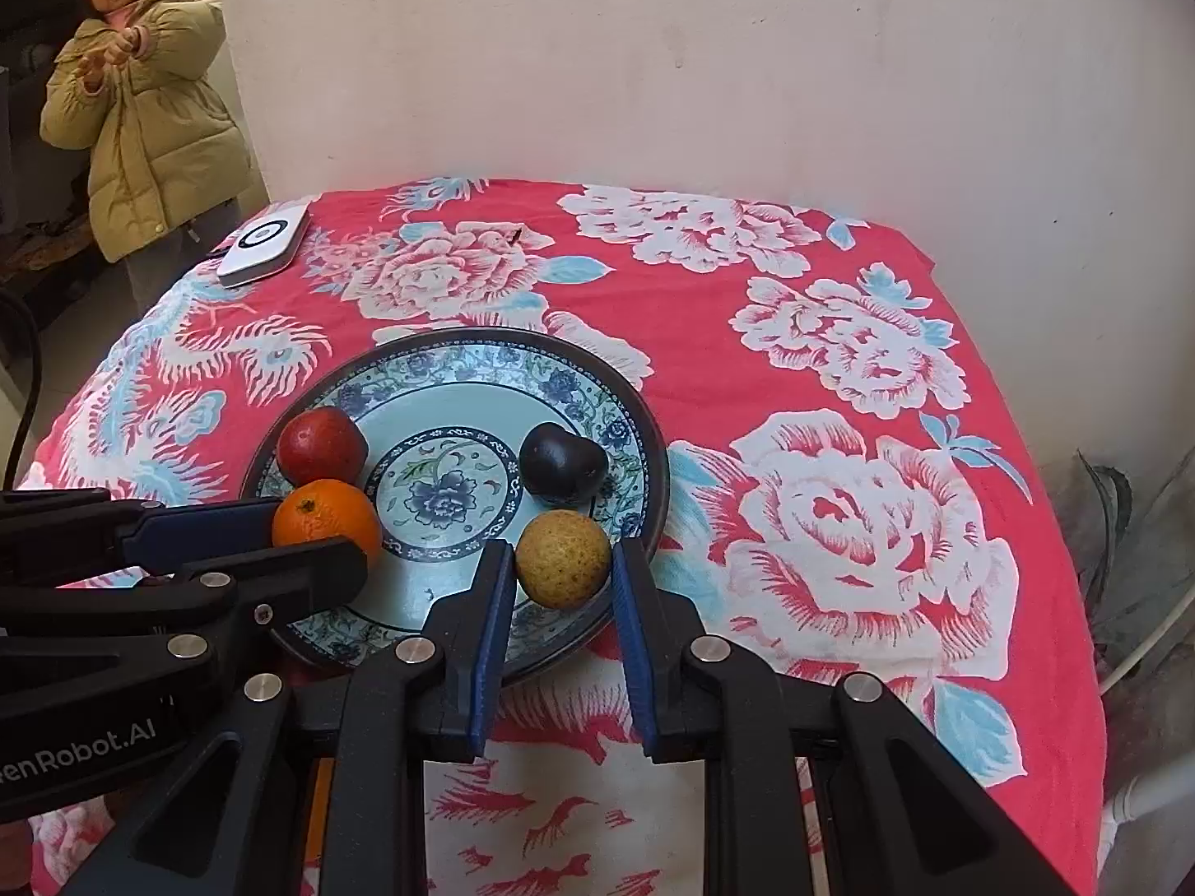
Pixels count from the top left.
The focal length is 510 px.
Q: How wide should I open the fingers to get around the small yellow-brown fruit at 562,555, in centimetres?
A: approximately 2.2 centimetres
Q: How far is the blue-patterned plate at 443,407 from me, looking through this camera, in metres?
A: approximately 0.194 metres
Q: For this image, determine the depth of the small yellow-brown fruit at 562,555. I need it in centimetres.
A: approximately 11.1 centimetres
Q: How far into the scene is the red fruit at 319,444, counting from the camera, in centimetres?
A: approximately 14.9 centimetres
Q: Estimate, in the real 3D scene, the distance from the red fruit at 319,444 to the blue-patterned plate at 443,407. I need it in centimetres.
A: approximately 5.6 centimetres
